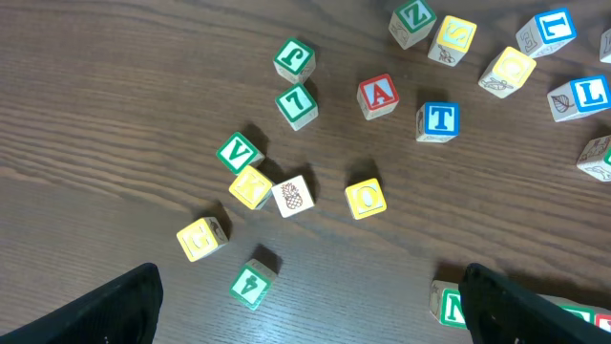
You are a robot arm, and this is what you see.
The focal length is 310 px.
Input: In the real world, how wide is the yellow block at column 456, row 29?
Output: 0.03 m
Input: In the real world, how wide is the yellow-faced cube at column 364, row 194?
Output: 0.03 m
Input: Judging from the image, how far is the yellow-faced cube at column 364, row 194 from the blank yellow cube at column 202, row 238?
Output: 0.15 m
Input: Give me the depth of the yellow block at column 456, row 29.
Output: 0.29 m
